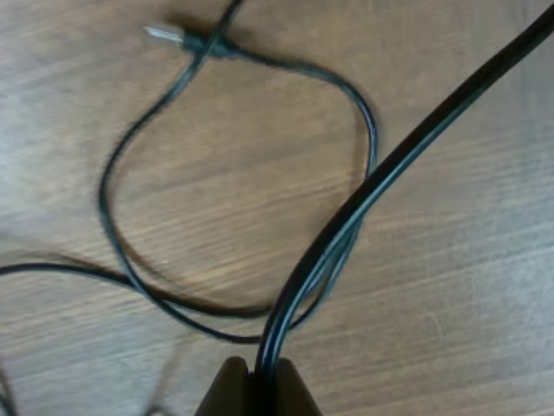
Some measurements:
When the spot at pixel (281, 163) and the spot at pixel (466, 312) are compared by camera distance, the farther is the spot at pixel (466, 312).
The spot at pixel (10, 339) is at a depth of 23.8 cm.
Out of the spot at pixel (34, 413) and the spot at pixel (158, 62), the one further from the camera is the spot at pixel (34, 413).
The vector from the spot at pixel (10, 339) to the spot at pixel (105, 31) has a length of 14.7 cm.
